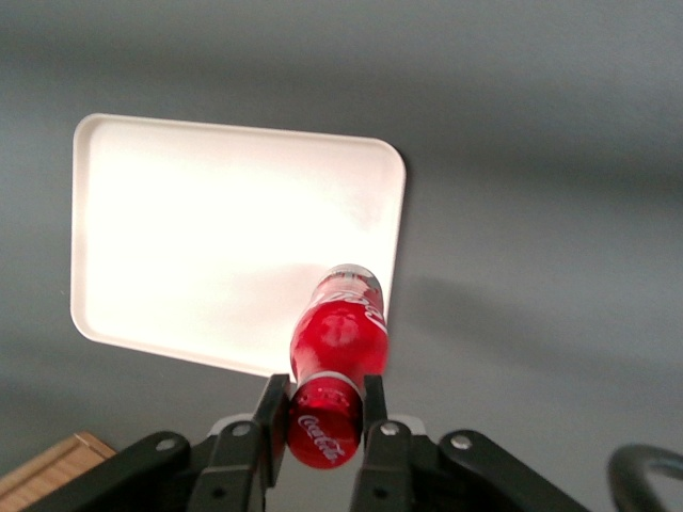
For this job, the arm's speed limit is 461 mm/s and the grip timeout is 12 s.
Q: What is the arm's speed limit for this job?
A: The arm's speed limit is 461 mm/s.
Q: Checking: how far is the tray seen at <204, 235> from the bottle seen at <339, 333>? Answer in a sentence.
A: The segment joining the tray seen at <204, 235> and the bottle seen at <339, 333> has a length of 31.2 cm.
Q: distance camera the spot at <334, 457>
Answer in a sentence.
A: By my estimate, the spot at <334, 457> is 13.5 cm from the camera.
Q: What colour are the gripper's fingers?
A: The gripper's fingers are black.
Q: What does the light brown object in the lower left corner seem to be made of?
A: It seems to be made of wood.
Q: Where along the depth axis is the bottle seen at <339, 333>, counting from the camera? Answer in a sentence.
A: The bottle seen at <339, 333> sits 18.5 cm from the camera.
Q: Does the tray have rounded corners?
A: Yes, the tray has rounded corners.
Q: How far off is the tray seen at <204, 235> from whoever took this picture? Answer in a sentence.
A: In this image, the depth of the tray seen at <204, 235> is roughly 45.1 cm.
